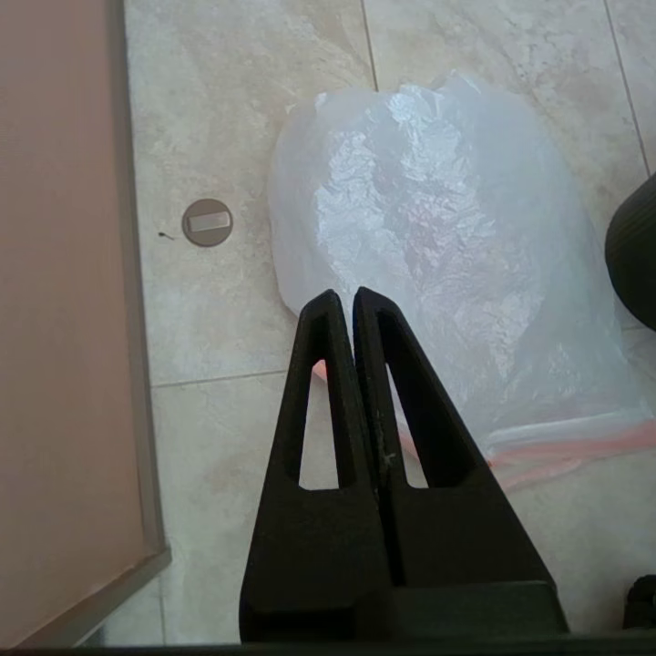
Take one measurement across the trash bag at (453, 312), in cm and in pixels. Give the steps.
Physical span ≈ 41.9 cm
Opposite edges: (381, 93), (511, 486)
Apparent span = √((511 - 381)² + (486 - 93)²) = 414 px
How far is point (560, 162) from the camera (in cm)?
61.6
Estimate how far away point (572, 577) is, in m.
0.619
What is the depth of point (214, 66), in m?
0.745
